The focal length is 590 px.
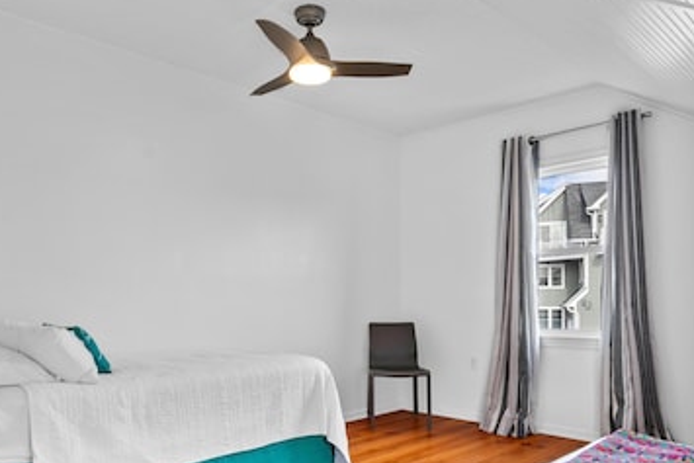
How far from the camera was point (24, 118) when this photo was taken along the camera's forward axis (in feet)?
10.9

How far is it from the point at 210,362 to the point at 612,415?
2.88m

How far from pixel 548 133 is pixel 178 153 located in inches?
113

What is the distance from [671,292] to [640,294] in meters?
0.20

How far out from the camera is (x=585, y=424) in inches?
178

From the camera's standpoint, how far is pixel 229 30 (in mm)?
3594

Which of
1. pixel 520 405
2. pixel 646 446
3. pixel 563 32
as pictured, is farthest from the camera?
pixel 520 405

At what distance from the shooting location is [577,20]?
2.78 metres

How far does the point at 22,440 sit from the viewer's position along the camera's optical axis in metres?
2.15

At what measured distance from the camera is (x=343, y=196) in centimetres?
528

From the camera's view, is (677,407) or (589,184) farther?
(589,184)

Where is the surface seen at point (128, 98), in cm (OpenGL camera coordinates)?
(-143, 85, -383)

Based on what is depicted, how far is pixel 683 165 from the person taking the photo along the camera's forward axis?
167 inches

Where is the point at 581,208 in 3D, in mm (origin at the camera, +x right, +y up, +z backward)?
(1843, 163, -4906)

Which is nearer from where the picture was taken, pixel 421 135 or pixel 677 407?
pixel 677 407

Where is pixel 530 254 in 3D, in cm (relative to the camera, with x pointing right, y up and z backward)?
(143, -20, -479)

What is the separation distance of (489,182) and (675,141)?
1.37m

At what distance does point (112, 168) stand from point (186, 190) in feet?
1.82

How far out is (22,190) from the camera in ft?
10.7

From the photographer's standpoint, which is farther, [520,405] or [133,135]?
[520,405]

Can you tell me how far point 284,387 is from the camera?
3225 mm

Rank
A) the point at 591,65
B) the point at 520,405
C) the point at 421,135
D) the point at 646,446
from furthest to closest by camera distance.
the point at 421,135
the point at 520,405
the point at 591,65
the point at 646,446

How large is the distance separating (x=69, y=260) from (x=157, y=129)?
1.09 metres
